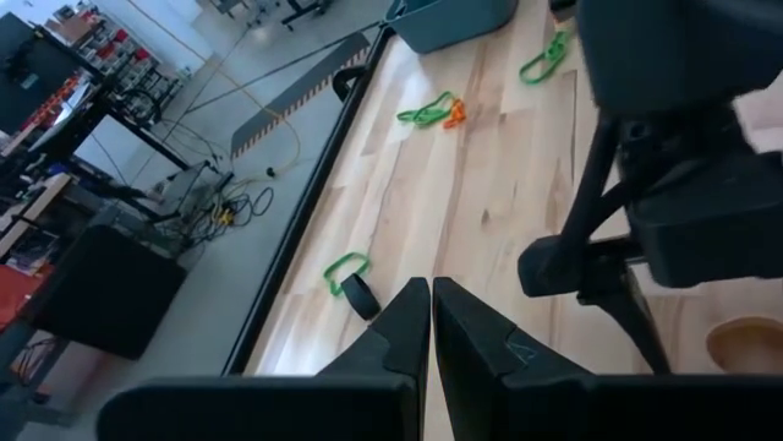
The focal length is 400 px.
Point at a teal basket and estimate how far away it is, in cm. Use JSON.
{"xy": [433, 23], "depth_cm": 60.8}
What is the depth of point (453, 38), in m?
0.626
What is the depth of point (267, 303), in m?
0.508
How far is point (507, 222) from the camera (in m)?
0.388
